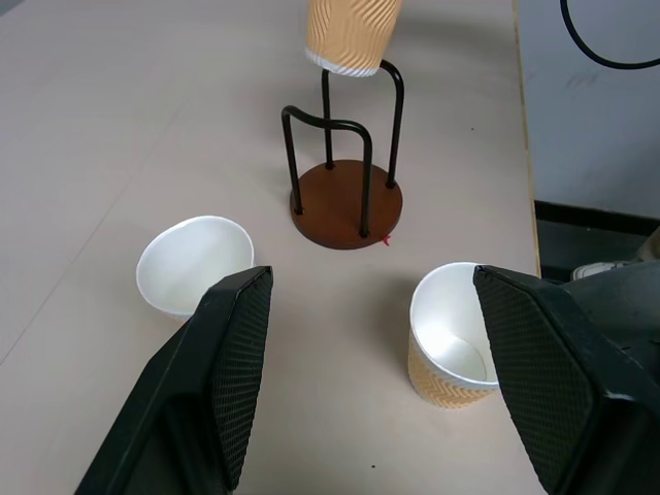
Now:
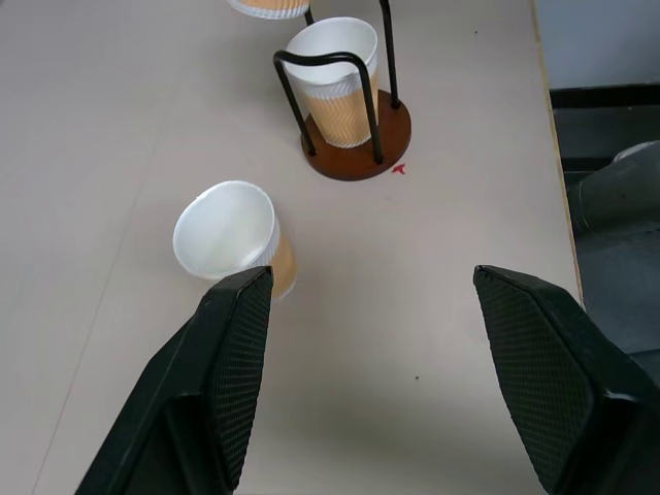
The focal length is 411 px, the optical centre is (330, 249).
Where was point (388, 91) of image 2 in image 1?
[385, 170]
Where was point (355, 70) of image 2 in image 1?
[360, 142]
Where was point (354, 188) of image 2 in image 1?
[335, 255]
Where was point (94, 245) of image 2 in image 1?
[46, 256]
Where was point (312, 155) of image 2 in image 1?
[298, 214]
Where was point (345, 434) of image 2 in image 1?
out of view
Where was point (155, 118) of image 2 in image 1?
[148, 143]
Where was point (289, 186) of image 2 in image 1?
[269, 238]
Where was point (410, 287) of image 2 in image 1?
[374, 367]
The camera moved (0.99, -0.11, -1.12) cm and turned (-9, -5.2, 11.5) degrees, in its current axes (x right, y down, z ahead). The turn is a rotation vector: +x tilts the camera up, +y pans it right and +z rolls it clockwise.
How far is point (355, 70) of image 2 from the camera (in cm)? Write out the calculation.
In image 1: (360, 142)
Lens distortion: small
With the camera's turn undone = (360, 142) rotated by (9, 5.2, -11.5) degrees = (370, 61)
Parallax in x = 370 - 355 = 15 px
Pixels from centre = 370 - 330 = 40 px
Depth = (focal length * move right - pixels from centre * move ahead) / parallax = (411 * 0.99 - 40 * (-1.12)) / 15 = (406.89 - (-44.8)) / 15 = 451.69 / 15 = 30.1 cm
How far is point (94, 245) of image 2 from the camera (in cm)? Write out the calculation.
In image 1: (46, 256)
Lens distortion: small
With the camera's turn undone = (46, 256) rotated by (9, 5.2, -11.5) degrees = (98, 243)
Parallax in x = 98 - 94 = 4 px, too small to triangulate
Depth ~ 39.9 cm
